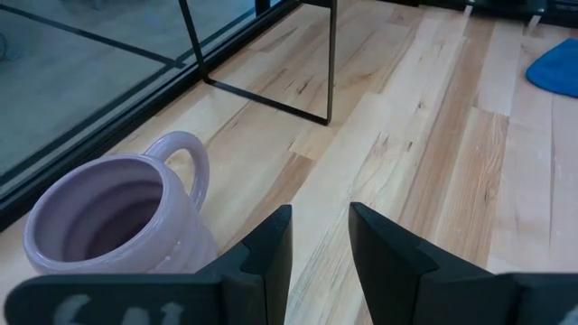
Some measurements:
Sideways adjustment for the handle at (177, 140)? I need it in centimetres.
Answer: 10 cm left
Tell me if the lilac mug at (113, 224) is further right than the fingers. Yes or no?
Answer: no
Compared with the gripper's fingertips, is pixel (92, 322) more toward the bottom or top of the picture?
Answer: bottom
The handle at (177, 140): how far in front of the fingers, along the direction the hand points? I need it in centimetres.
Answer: 12 cm
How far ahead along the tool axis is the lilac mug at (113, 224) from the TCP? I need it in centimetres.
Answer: 9 cm
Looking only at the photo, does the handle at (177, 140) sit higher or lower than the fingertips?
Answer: higher
